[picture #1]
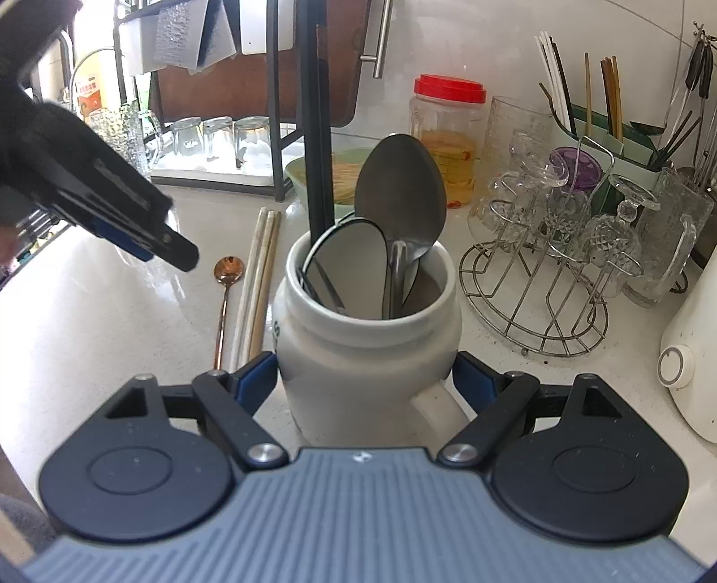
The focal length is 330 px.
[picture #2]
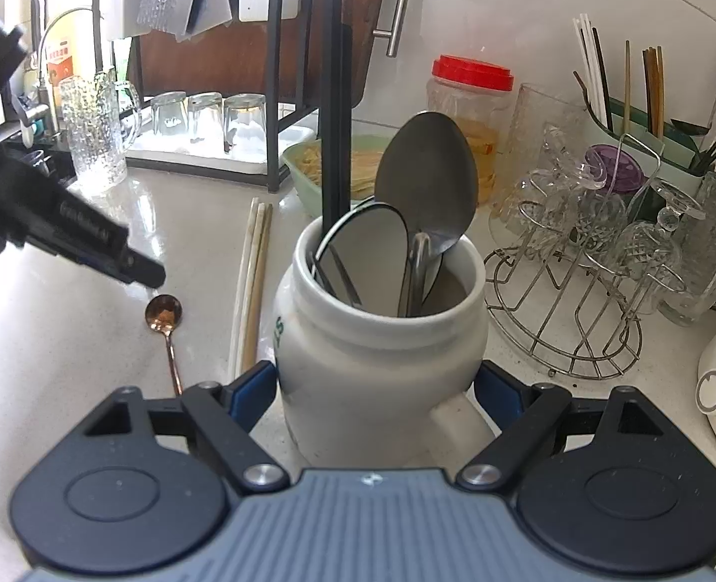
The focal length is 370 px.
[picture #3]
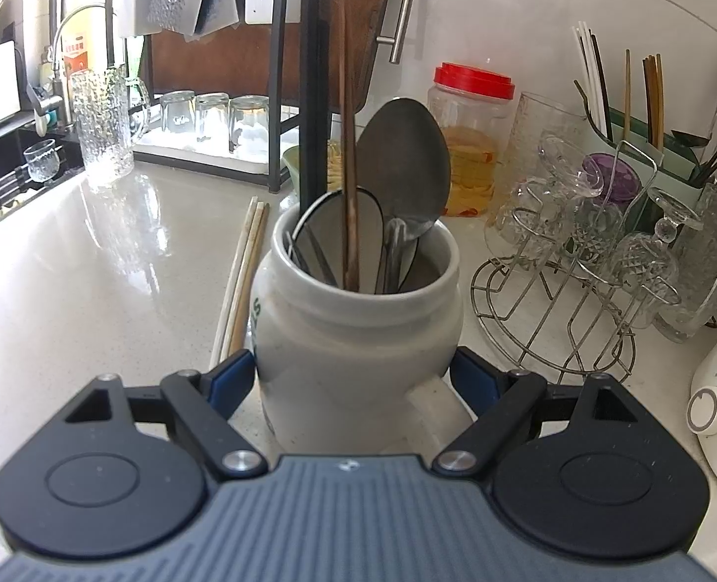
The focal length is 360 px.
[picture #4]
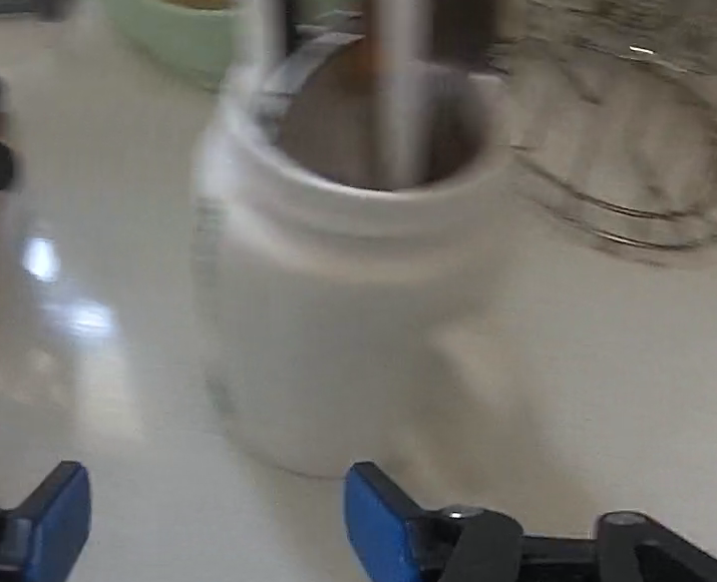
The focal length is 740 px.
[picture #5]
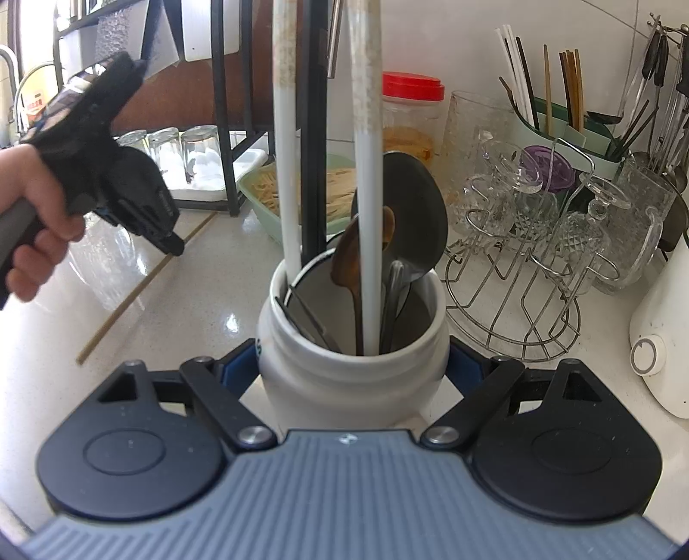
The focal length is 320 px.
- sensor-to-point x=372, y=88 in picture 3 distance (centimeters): 43.1
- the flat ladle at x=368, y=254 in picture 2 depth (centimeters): 11.0
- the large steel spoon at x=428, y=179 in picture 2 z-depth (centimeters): 10.8
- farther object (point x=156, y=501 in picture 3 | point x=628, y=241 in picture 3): point x=628, y=241 in picture 3
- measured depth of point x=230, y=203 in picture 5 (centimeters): 35.9
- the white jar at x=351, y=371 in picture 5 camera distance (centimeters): 8.7
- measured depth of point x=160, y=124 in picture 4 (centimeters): 34.3
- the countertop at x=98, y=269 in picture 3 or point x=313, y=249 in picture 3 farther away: countertop at x=98, y=269 in picture 3
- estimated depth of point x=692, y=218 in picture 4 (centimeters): 34.3
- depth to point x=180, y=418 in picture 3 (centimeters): 6.7
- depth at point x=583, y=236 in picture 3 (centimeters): 26.3
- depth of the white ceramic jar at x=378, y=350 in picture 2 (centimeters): 9.3
